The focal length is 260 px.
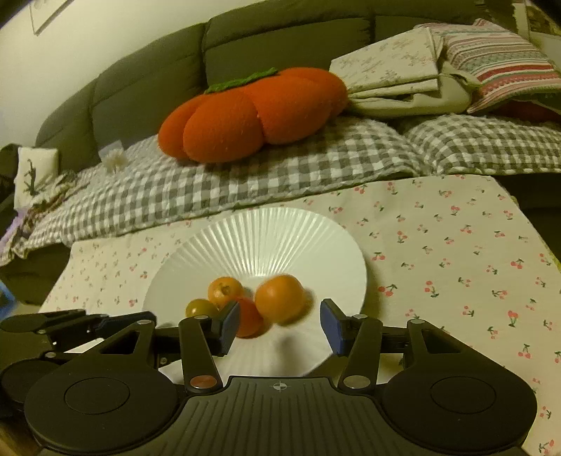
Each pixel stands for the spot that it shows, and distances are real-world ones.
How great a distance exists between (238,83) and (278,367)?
435 millimetres

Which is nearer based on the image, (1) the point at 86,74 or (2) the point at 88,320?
(2) the point at 88,320

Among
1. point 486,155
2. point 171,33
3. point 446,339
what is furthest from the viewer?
point 171,33

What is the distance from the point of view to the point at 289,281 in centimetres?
21.6

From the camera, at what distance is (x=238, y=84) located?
394 mm

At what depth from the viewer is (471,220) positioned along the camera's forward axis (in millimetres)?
252

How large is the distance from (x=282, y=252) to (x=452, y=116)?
42.9 cm

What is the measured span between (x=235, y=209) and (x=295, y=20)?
2.360 feet

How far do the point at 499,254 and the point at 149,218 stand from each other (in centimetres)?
50.6

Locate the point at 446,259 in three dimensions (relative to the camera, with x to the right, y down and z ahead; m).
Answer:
(0.170, 0.017, 0.232)

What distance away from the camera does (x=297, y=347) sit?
18.4cm

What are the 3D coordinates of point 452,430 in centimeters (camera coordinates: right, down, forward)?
(3.5, 3.8, 3.4)

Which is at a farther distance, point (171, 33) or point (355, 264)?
point (171, 33)

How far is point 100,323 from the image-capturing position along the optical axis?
0.537 ft

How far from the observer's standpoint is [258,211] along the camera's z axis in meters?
0.306

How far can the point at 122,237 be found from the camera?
0.428m

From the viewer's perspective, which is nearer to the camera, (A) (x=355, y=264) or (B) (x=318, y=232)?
(A) (x=355, y=264)

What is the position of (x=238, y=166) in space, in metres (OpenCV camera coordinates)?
(-0.068, -0.122, 0.402)

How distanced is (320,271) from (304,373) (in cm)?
10.9

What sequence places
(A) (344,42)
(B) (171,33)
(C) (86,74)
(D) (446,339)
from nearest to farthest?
(D) (446,339)
(A) (344,42)
(B) (171,33)
(C) (86,74)

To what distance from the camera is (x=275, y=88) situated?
34.6 centimetres

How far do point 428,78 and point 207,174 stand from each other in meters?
0.452

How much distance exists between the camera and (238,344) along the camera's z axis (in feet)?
0.695
